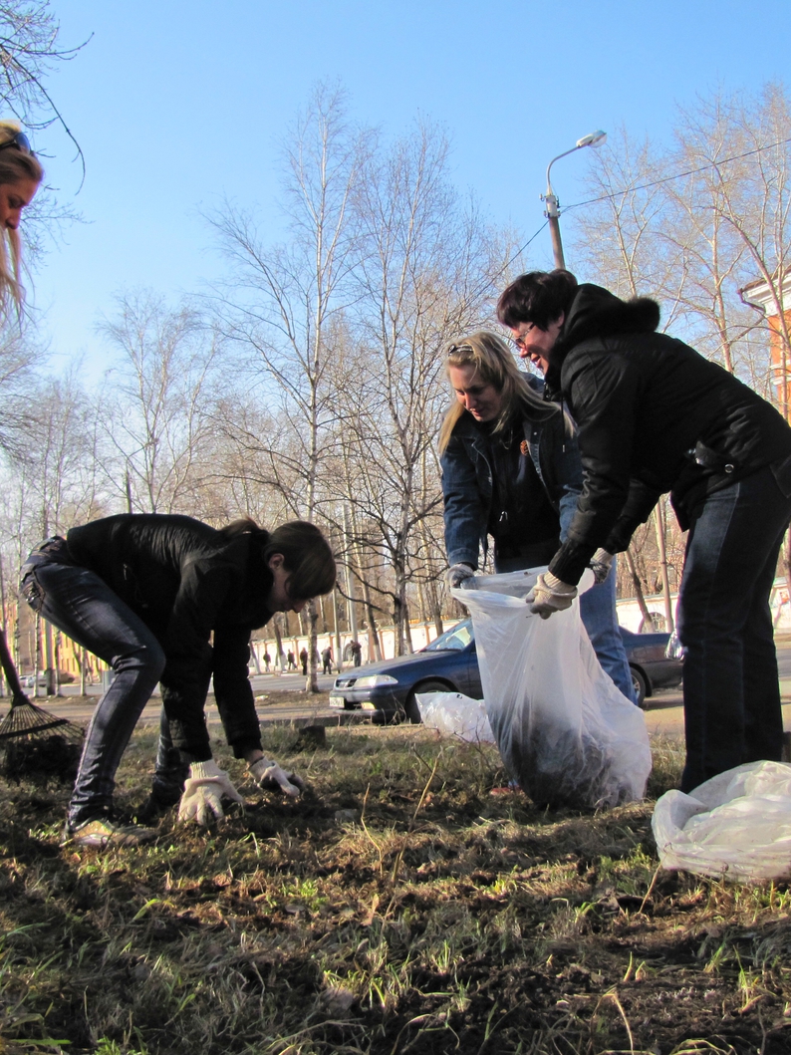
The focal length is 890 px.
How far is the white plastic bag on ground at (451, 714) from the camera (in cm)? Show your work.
Endpoints: (416, 704), (490, 725)
Real size ≈ 37.3 cm
Apparent size = sqrt((490 - 416)^2 + (725 - 704)^2) = 77 px
Depth = focal length * real size / apparent size = 890 * 37.3 / 77 = 431.1 cm
